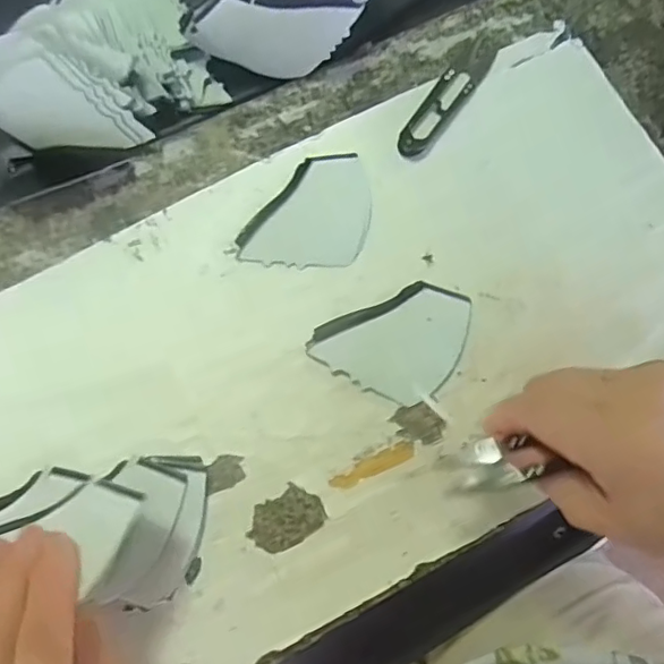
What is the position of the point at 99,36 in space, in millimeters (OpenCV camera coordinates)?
(-137, -173, 372)

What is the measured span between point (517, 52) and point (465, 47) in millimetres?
35

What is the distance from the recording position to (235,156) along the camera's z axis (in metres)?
0.399

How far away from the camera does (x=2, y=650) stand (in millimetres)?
239

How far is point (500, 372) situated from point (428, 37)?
0.231 meters

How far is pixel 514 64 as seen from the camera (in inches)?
16.52

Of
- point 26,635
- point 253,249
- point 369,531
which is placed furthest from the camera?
point 253,249

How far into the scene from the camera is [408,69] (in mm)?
419

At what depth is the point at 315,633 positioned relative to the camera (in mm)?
335

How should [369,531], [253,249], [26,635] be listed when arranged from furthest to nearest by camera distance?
1. [253,249]
2. [369,531]
3. [26,635]

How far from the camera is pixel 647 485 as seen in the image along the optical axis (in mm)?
250

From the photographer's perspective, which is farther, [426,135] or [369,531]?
[426,135]

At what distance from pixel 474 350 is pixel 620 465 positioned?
0.131 metres

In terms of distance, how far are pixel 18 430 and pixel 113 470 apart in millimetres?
59

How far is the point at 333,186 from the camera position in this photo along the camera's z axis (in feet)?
1.294

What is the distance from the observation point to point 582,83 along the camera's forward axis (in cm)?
41.6

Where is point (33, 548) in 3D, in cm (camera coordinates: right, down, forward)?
(-12.3, 8.9, 26.3)

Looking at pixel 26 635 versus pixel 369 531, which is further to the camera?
pixel 369 531

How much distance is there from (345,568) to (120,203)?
9.92 inches

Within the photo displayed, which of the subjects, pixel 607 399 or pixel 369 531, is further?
pixel 369 531

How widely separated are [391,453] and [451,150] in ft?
0.640

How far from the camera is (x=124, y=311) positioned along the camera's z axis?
0.372 m

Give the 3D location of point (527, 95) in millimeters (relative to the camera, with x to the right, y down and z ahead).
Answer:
(128, -155, 412)
